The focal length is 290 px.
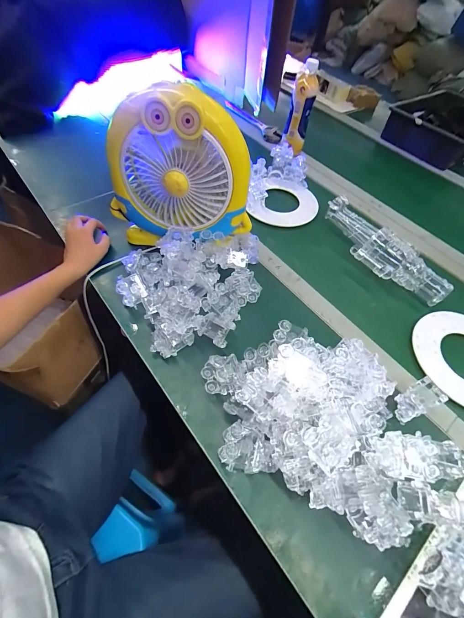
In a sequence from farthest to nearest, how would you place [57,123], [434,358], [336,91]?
[336,91]
[57,123]
[434,358]

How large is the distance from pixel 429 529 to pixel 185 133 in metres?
0.634

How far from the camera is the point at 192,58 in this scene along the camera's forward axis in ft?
3.698

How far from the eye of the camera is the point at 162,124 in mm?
424

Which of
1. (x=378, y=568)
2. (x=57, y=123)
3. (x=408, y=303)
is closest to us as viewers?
(x=378, y=568)

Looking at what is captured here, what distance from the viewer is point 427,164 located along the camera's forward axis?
911mm

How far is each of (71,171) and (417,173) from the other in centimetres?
107.1

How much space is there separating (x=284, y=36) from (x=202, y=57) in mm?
727

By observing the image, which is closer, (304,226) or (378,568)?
(378,568)

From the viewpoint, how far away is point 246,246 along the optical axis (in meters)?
0.544

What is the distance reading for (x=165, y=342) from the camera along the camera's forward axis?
451 mm

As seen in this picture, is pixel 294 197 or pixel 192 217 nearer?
pixel 192 217

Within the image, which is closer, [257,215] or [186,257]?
[186,257]

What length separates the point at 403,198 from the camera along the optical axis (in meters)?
1.031

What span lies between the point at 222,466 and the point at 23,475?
35.5 cm

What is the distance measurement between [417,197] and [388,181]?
0.371 feet

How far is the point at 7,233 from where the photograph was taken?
946 millimetres

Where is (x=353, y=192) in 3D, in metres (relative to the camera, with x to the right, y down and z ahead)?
(0.321, -0.309, 0.757)

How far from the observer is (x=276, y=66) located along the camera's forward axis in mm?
765

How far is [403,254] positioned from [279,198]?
0.320m

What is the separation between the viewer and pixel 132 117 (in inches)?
17.40

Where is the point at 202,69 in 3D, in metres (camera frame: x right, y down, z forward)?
(-0.121, -0.968, 1.153)

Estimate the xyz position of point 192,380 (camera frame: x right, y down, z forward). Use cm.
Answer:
(-6.1, 11.1, 44.3)
